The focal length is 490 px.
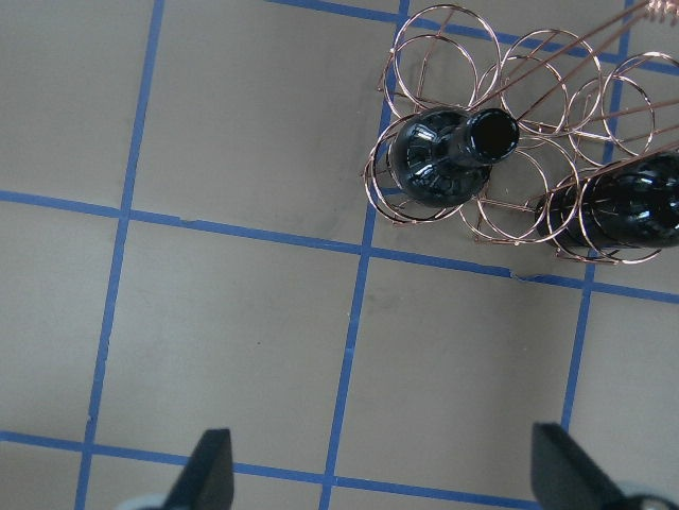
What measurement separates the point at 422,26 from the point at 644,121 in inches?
10.15

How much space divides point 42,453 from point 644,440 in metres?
0.63

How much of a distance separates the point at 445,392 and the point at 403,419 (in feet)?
0.17

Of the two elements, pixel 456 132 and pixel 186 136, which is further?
pixel 186 136

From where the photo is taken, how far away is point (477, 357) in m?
0.51

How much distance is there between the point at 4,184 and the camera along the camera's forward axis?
485 millimetres

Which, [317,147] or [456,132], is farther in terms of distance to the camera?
[317,147]

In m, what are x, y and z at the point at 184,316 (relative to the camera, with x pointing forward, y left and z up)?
(0.496, 0.164, -0.065)

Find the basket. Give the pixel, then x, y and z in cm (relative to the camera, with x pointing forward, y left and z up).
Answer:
(499,74), at (47.0, -14.7, 17.0)

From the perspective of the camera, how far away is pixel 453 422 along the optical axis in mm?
513

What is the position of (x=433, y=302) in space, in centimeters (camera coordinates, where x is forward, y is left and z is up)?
(51.0, -9.1, -5.2)

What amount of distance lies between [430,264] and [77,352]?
36.8 cm

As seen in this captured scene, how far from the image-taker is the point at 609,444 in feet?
1.71

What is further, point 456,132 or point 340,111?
point 340,111

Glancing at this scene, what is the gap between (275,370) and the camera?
19.77 inches

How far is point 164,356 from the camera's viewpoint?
0.50 m

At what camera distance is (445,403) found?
512mm

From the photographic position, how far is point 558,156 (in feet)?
1.69
